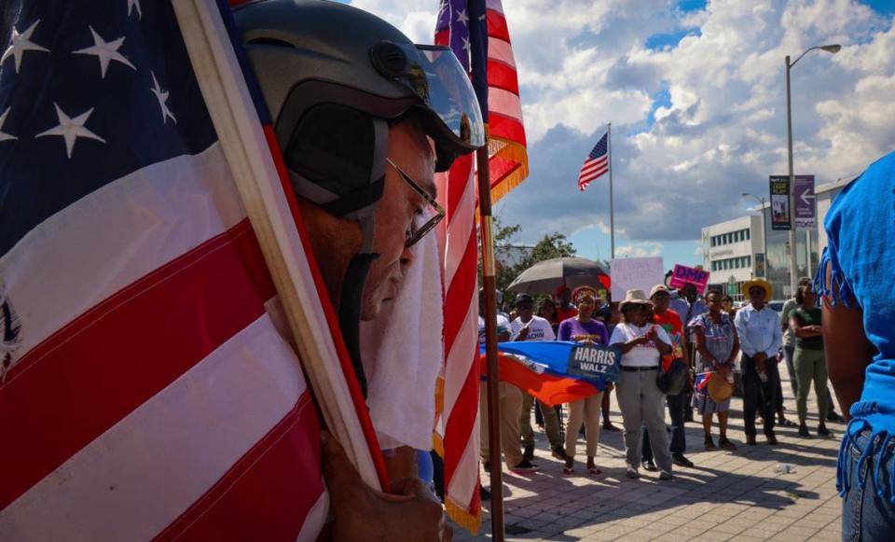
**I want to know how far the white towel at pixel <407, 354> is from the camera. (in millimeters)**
around 1185 mm

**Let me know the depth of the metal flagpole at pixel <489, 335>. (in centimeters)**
around 214.2 cm

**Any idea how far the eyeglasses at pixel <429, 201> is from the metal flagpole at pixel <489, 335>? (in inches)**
around 41.6 in

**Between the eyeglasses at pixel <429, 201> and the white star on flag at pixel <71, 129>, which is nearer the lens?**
the white star on flag

